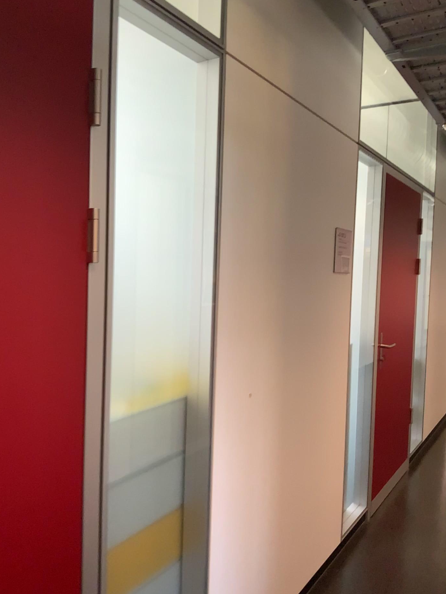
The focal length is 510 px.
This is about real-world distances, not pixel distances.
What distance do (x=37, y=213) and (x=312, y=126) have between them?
146 centimetres

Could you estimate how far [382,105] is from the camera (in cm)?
451

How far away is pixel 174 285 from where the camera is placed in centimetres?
161

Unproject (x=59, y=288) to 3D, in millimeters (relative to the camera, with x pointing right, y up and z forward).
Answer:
(-346, 18, 1089)

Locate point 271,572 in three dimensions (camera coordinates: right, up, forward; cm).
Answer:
(19, -110, 205)

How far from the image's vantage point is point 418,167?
14.3 ft

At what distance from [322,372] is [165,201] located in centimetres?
126

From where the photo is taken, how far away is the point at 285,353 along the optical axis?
6.74ft

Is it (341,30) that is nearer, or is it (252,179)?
(252,179)

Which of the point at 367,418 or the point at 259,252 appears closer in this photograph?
the point at 259,252

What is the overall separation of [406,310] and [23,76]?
323 centimetres

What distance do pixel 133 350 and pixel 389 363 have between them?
2385mm

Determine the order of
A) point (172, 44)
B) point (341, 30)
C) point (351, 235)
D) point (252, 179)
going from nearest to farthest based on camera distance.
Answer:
1. point (172, 44)
2. point (252, 179)
3. point (341, 30)
4. point (351, 235)

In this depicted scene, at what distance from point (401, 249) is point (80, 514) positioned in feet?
10.1

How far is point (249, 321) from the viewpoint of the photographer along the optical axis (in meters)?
1.80

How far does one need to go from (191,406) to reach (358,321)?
5.01ft

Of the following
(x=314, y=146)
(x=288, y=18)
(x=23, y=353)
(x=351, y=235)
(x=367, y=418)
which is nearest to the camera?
(x=23, y=353)

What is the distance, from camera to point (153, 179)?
4.81 ft

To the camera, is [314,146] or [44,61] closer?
[44,61]

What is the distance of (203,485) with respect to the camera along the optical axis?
5.37ft

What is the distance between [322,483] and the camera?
2.50 metres

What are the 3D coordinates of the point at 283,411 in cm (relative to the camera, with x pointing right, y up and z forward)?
(24, -46, 207)

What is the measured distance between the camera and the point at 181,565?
1.66 metres
